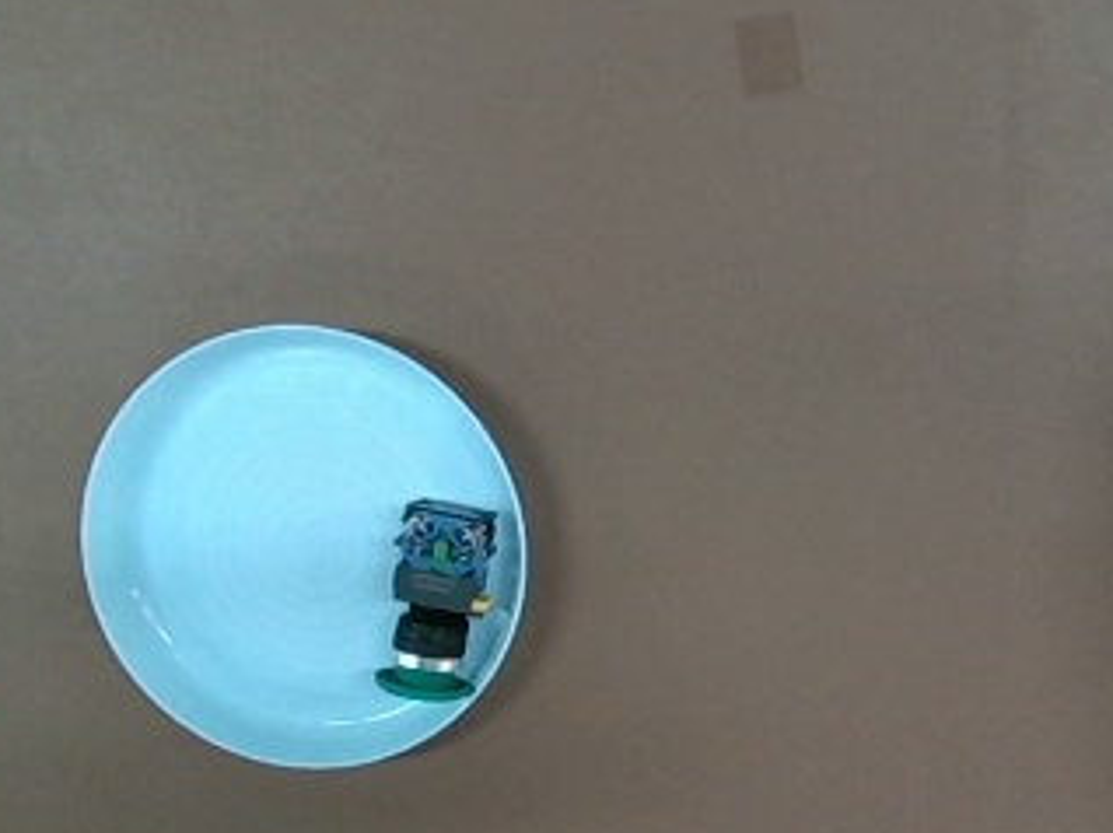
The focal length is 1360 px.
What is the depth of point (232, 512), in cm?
57.2
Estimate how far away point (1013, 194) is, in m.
0.538
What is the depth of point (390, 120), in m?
0.544
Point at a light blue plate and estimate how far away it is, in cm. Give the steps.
Location: (257, 477)
Opposite edges: (302, 327), (302, 768)
Size in the image = 768 - 327 = 441 px
Physical size ≈ 18.4 cm
Distance = focal length * physical size / size in the image = 1360 * 18.4 / 441 = 56.7 cm
